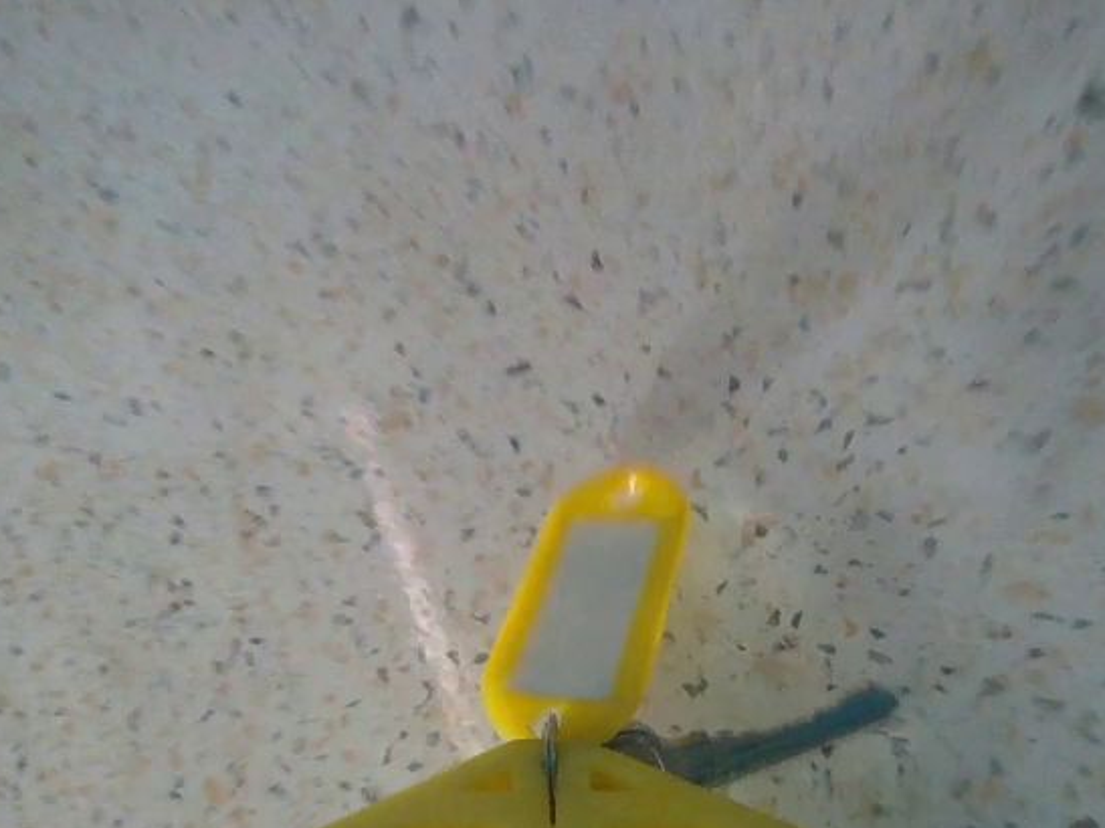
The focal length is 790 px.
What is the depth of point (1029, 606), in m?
0.11
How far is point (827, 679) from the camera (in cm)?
11.4
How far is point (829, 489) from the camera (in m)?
0.12
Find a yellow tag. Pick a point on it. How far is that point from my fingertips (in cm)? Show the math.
Where the fingertips would meet: pixel (554, 782), depth: about 9.3 cm
Yellow tag: pixel (576, 643), depth: about 10.8 cm
Forward = object depth - fingertip depth = 10.8 - 9.3 = 1.5 cm
Right of the fingertips: about 0.3 cm
Down from the fingertips: about -1.4 cm
Straight-line distance = sqrt(forward^2 + right^2 + down^2) = sqrt(1.5^2 + 0.3^2 + (-1.4)^2) = 2.1 cm
